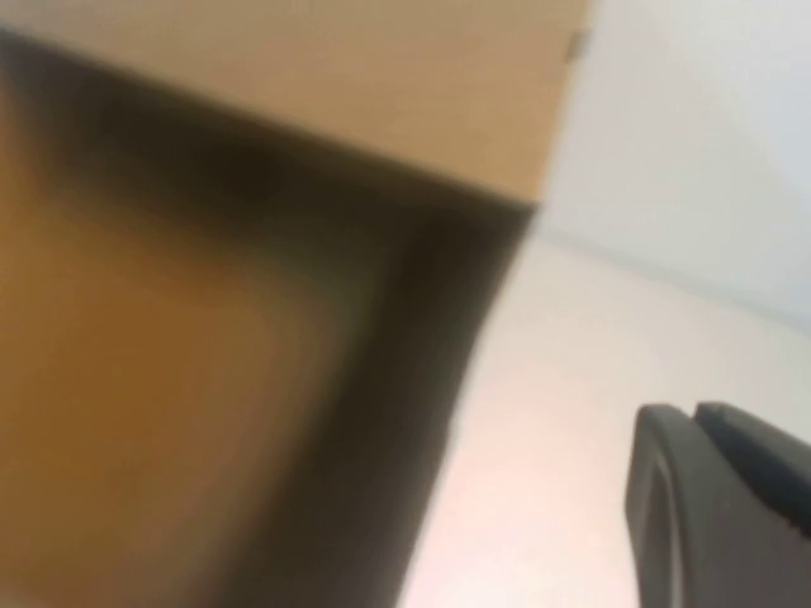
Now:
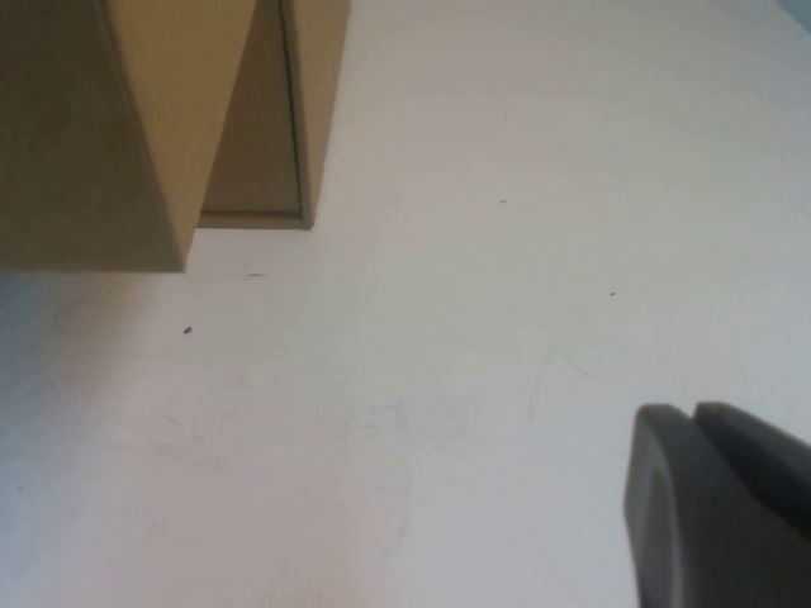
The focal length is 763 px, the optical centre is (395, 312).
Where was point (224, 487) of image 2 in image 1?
out of view
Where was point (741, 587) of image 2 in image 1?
on the gripper
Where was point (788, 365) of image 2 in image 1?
out of view
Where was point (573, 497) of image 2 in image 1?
out of view
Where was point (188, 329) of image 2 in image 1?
out of view
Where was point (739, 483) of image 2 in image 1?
on the gripper
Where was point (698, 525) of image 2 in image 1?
on the gripper
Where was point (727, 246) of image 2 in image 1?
out of view
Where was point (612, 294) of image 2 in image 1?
out of view
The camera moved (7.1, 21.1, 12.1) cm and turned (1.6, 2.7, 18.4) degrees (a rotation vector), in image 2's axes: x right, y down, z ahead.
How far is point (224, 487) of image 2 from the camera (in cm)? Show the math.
In image 1: out of view, so can't triangulate
Depth ≈ 27.7 cm
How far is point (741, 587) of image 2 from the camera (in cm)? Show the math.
In image 1: it moves with the camera, so can't triangulate
Depth ≈ 6.7 cm
